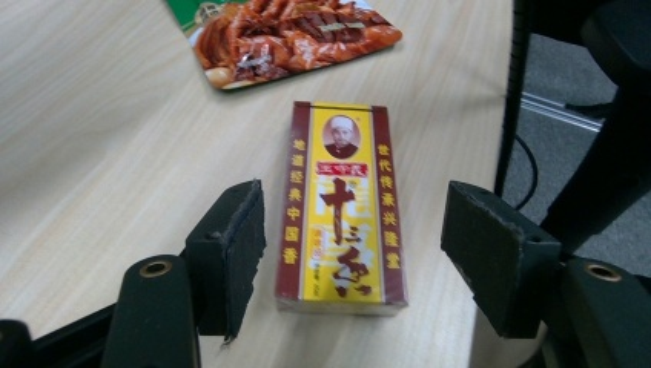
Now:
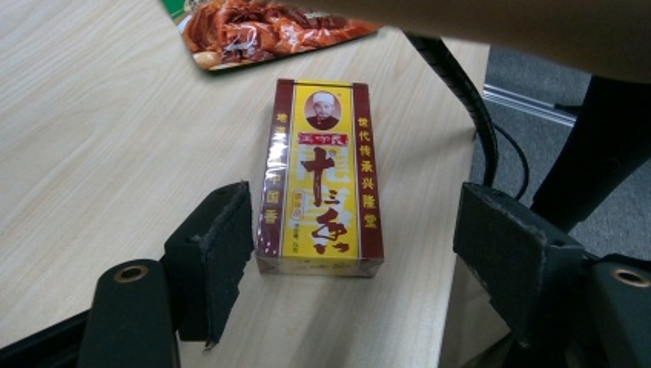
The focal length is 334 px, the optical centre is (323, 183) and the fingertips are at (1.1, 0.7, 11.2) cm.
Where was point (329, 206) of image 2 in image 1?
[350, 244]
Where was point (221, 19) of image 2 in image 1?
[234, 32]
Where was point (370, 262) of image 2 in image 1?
[393, 306]
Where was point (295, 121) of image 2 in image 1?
[313, 149]
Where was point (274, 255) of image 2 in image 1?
[294, 298]
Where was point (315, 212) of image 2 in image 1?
[335, 251]
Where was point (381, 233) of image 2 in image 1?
[404, 274]
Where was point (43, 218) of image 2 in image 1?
[56, 250]
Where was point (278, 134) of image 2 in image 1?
[296, 163]
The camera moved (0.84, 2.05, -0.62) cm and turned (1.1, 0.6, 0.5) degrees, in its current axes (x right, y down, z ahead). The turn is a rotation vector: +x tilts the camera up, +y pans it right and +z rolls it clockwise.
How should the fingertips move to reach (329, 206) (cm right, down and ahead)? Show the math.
Match in image 1: (350, 244)
Lens distortion: small
Without the rotation = (350, 244) rotated by (-1.1, -0.6, -0.5) degrees = (347, 250)
Parallax in y = 250 − 206 = 44 px
Pixels from centre = 250 − 183 = 67 px
Depth = (focal length × move down − pixels from centre × move ahead) ÷ parallax = (334 × 2.05 − 67 × (-0.62)) ÷ 44 = (684.7 − (-41.54)) ÷ 44 = 726.24 ÷ 44 = 16.5 cm
Right of the camera = (x − centre x) × depth ÷ focal length = (329 − 323) × 16.5 ÷ 334 = 0.3 cm
Down from the camera = (y − centre y) × depth ÷ focal length = (206 − 183) × 16.5 ÷ 334 = 1.1 cm
From the fingertips = (right, down, depth) − fingertips = (0.3, 1.1, 16.5) − (1.1, 0.7, 11.2) = (-0.8, 0.4, 5.3) cm
Between the fingers? no
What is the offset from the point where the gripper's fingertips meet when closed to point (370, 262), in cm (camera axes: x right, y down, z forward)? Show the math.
Match in image 1: (393, 306)
Lens distortion: small
Without the rotation = (393, 306) rotated by (-1.1, -0.6, -0.5) degrees = (391, 312)
Parallax in y = 312 − 262 = 50 px
Pixels from centre = 312 − 183 = 129 px
Depth = (focal length × move down − pixels from centre × move ahead) ÷ parallax = (334 × 2.05 − 129 × (-0.62)) ÷ 50 = (684.7 − (-79.98)) ÷ 50 = 764.68 ÷ 50 = 15.3 cm
Right of the camera = (x − centre x) × depth ÷ focal length = (370 − 323) × 15.3 ÷ 334 = 2.2 cm
Down from the camera = (y − centre y) × depth ÷ focal length = (262 − 183) × 15.3 ÷ 334 = 3.6 cm
From the fingertips = (right, down, depth) − fingertips = (2.2, 3.6, 15.3) − (1.1, 0.7, 11.2) = (1.1, 2.9, 4.1) cm
Between the fingers? no
